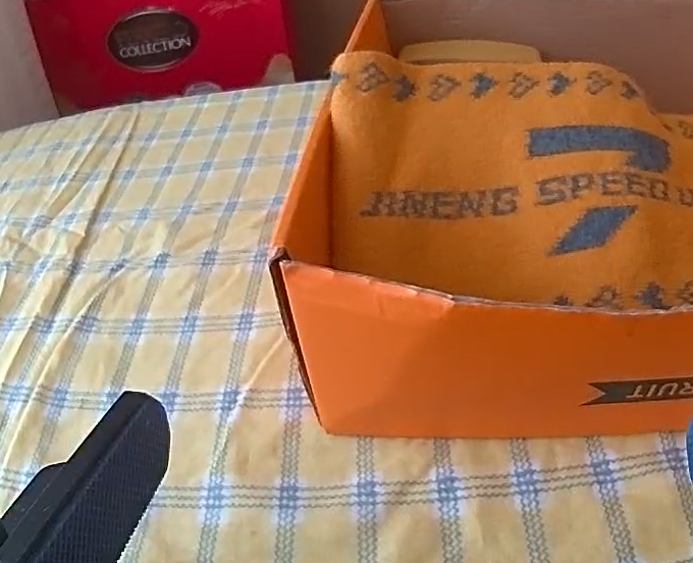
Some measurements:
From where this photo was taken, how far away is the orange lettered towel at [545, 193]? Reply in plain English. 227 mm.
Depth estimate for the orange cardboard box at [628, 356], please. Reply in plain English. The orange cardboard box at [628, 356] sits about 170 mm away.
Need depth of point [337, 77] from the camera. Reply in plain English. That's 243 mm.
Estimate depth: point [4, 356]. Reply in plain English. Estimated at 303 mm.
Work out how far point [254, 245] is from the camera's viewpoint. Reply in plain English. Estimated at 344 mm.
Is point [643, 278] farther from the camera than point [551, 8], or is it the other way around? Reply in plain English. Looks like point [551, 8].
